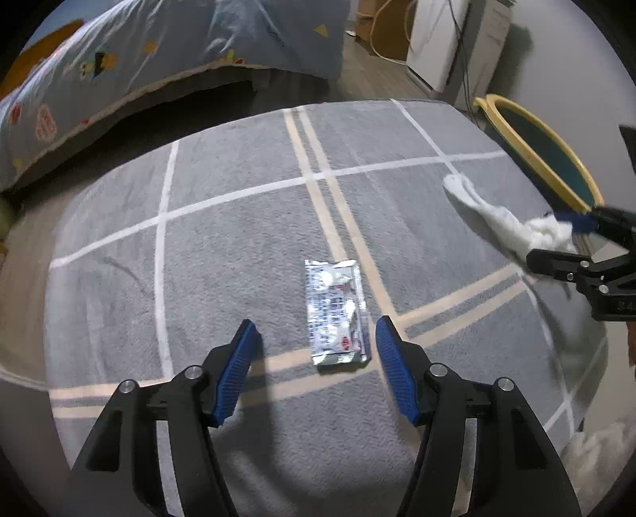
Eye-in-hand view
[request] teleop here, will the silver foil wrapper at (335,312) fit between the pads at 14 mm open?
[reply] no
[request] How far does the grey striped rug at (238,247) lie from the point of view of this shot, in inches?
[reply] ~5.8 in
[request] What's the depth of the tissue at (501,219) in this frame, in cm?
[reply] ~14.6 cm
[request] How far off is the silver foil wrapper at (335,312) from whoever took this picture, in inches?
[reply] ~5.0 in
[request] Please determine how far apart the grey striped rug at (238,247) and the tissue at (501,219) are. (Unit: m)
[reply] ~0.189 m
